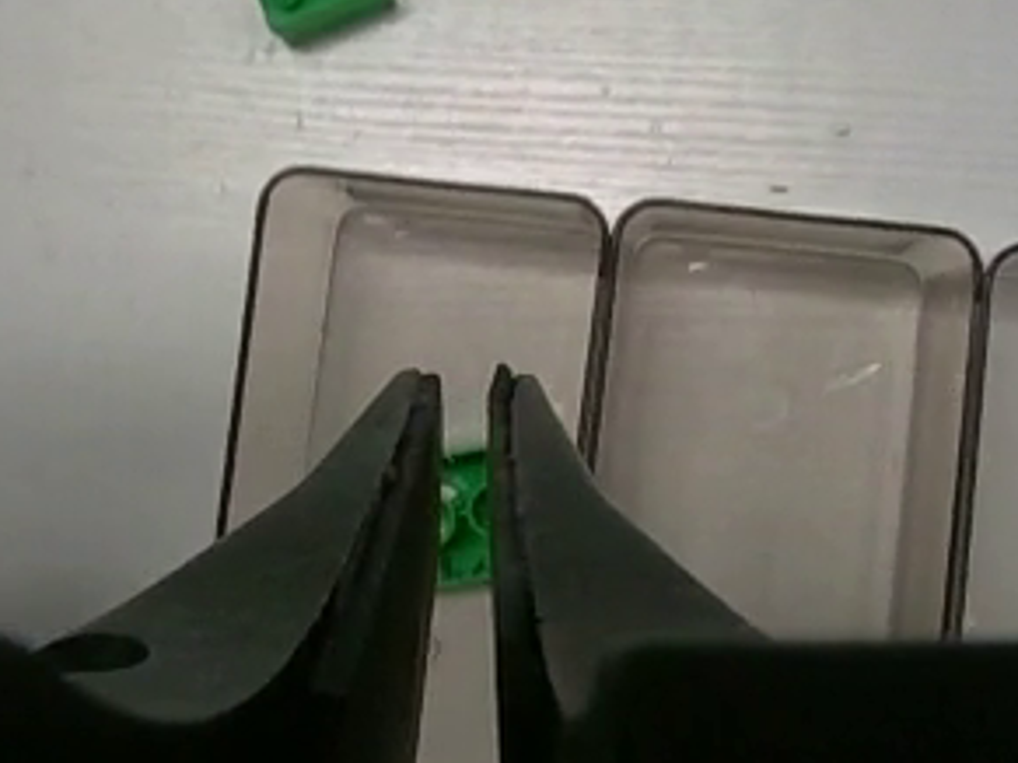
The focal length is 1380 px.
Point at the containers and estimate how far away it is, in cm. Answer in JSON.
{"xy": [785, 232], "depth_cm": 34.9}
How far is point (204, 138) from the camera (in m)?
0.37
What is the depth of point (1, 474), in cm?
36.7
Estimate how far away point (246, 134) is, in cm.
36.8
